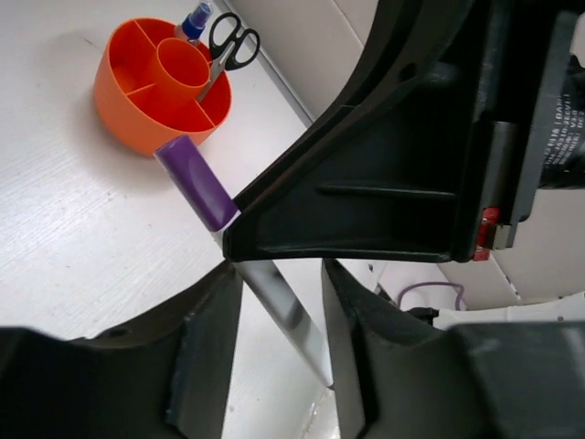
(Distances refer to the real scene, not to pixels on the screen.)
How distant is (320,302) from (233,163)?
261 mm

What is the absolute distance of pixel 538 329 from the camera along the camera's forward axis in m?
0.034

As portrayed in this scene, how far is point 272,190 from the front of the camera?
116mm

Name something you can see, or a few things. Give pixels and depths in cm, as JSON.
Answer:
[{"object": "container", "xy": [165, 83], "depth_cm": 38.5}]

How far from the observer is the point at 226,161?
1.785 feet

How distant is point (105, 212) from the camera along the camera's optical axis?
411mm

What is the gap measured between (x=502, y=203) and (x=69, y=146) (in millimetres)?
443

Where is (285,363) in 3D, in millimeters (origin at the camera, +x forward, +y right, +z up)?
(508, -14, -198)

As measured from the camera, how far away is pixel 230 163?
1.798 ft

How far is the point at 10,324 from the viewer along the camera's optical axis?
0.329m

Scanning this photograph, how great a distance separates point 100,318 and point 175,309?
1.139ft

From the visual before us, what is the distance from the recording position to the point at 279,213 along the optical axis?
0.391ft

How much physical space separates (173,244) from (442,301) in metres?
0.625

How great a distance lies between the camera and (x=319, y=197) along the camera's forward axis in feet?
0.401

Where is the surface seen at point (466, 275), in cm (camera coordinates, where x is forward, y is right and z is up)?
(82.1, 39.6, -11.8)

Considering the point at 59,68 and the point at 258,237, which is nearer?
the point at 258,237

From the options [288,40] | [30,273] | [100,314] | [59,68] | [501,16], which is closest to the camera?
[501,16]

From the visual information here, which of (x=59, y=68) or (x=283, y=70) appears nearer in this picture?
(x=59, y=68)
